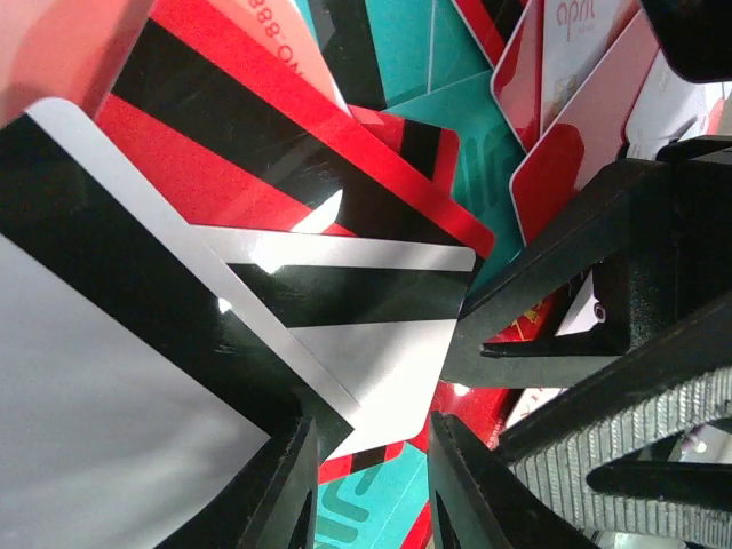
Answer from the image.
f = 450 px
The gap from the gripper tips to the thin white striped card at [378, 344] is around 2 centimetres.
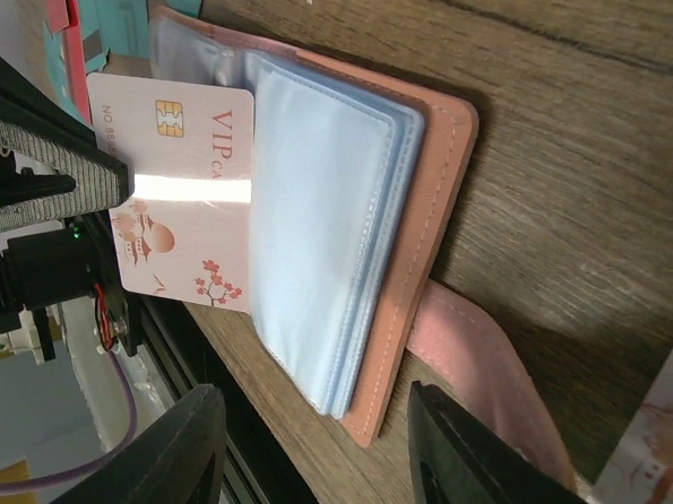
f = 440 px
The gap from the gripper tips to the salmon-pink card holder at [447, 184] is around 6 centimetres.
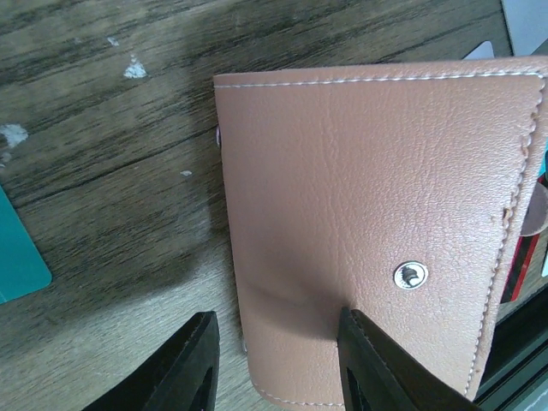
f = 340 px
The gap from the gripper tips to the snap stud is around 4 centimetres.
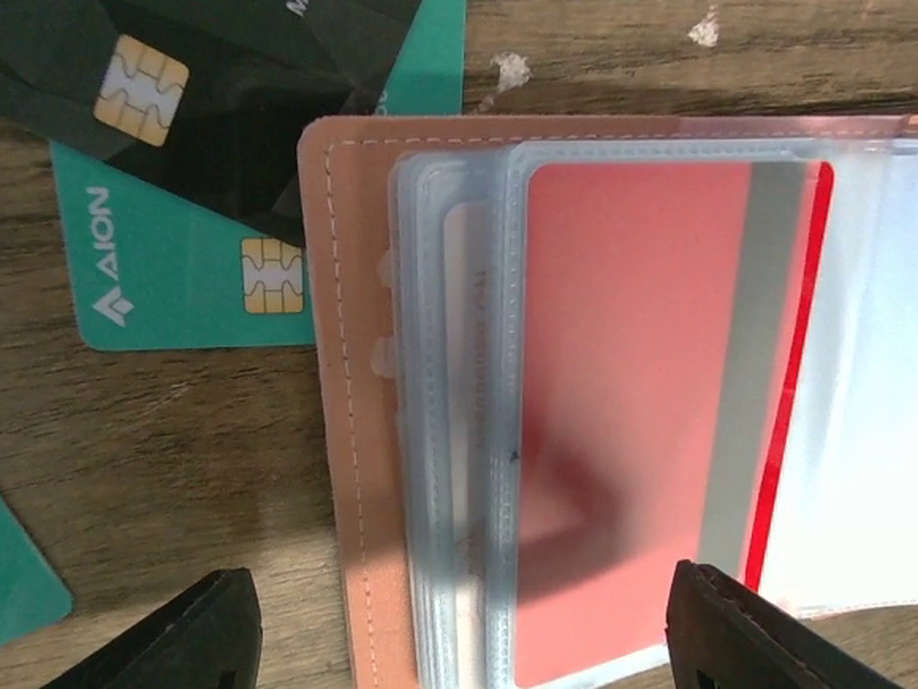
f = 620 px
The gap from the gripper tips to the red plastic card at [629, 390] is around 4 centimetres.
